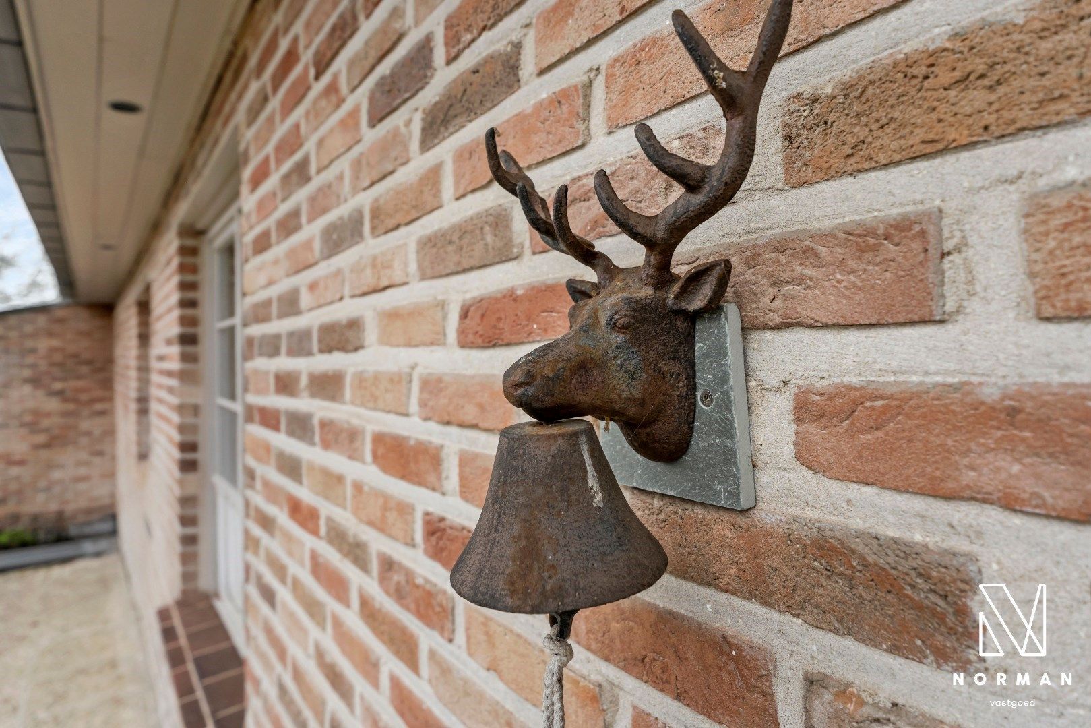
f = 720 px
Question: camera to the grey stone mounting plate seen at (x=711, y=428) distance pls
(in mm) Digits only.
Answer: 375

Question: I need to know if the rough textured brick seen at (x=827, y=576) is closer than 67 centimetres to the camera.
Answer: yep

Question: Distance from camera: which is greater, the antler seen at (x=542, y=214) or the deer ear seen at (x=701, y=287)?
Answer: antler

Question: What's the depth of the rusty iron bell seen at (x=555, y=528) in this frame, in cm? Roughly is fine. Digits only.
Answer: 33

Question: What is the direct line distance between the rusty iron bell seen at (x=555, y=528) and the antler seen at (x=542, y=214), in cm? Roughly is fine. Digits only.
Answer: 18

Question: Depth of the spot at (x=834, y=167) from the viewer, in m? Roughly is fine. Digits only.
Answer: 0.33

